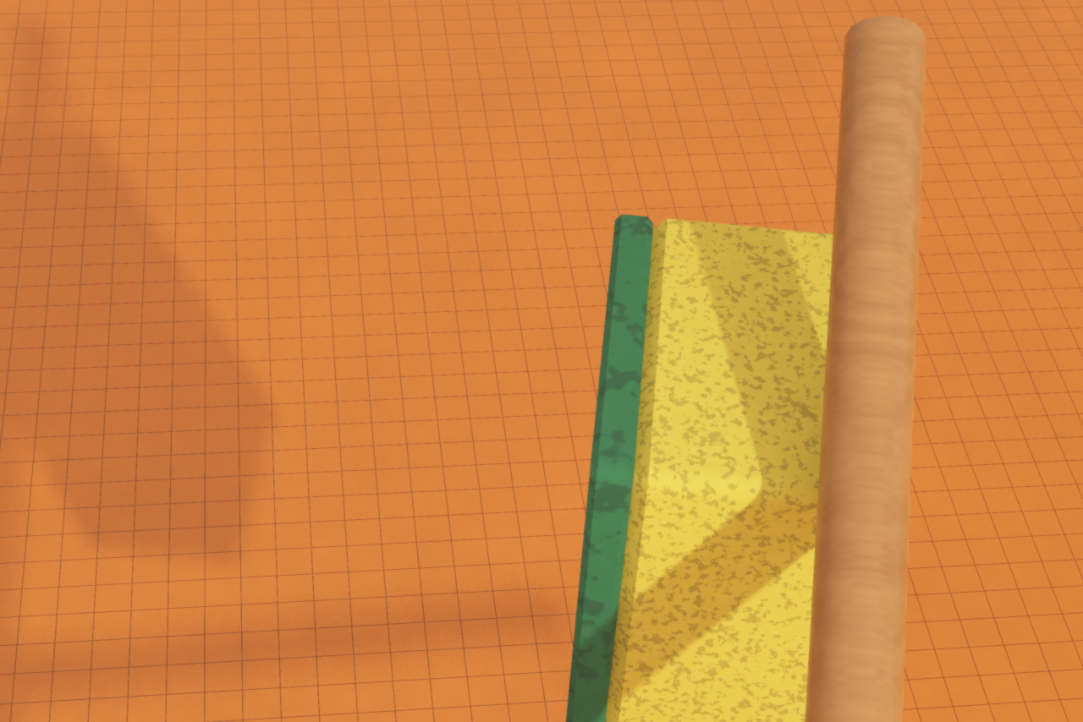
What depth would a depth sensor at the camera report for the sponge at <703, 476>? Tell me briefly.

About 28.0 cm from the camera.

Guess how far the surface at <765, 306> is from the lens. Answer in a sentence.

I'd say 30.7 cm.

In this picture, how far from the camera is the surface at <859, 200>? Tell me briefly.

Close to 28.6 cm.

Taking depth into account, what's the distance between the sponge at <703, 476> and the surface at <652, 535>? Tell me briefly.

Around 1.2 cm.

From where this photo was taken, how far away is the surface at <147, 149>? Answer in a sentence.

It's 73.8 cm away.

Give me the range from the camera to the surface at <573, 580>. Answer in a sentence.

It's about 59.7 cm away.

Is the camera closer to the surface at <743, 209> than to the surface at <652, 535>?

No

